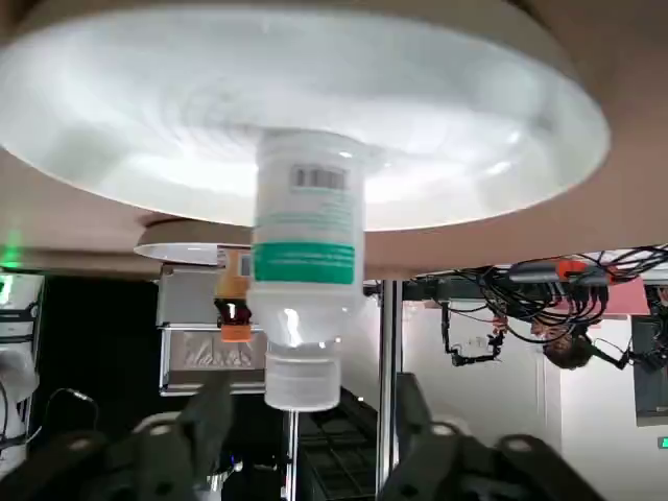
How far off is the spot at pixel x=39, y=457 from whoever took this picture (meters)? about 0.094 m
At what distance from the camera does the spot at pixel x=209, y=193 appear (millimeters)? about 197 mm
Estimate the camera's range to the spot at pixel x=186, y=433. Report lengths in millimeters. about 109 mm
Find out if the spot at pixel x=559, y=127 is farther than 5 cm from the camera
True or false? true
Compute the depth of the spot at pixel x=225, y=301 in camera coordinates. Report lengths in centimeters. about 37.9 cm
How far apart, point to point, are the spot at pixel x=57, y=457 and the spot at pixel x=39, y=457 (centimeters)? about 0.5 cm
